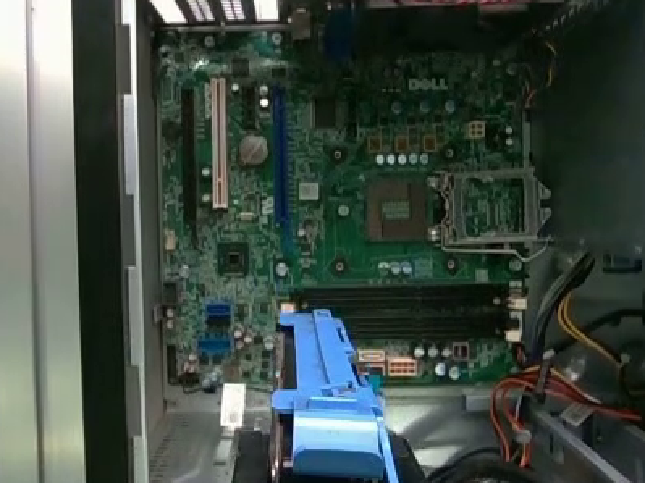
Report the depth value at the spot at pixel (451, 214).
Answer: Approximately 42.9 centimetres.
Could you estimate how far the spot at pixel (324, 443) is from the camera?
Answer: Approximately 12.7 centimetres.
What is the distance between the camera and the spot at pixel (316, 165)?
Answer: Approximately 42.8 centimetres.
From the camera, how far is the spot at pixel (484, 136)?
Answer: Approximately 43.0 centimetres.
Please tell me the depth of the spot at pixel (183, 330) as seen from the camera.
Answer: Approximately 42.9 centimetres.
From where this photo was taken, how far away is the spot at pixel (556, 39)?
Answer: Approximately 39.2 centimetres.
